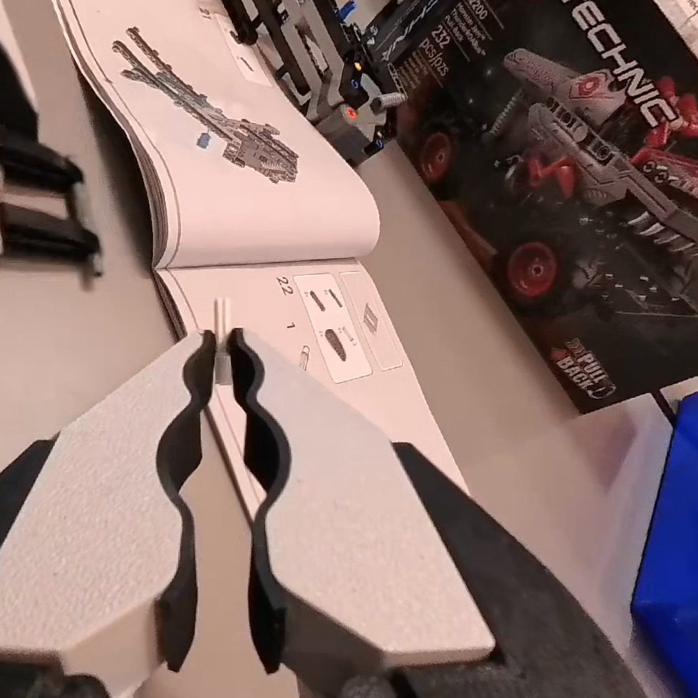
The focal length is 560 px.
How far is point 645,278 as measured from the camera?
37.0 centimetres

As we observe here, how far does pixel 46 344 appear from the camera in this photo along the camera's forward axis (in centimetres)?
16.9

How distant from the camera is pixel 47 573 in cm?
6.3

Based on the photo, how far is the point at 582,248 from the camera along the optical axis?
0.379 metres

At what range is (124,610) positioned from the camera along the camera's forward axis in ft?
0.199

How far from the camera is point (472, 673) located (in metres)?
0.064

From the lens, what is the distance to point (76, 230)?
18.5cm

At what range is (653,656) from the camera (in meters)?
0.340
